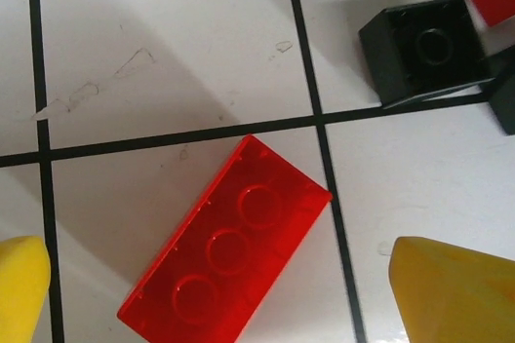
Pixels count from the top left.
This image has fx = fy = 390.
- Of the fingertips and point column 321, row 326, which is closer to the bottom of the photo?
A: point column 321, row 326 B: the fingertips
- A
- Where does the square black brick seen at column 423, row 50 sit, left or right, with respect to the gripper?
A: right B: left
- A
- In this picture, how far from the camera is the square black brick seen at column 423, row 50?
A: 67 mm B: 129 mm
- B
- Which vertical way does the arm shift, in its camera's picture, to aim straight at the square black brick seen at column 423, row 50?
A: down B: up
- B
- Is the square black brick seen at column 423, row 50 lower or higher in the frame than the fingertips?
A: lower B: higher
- B
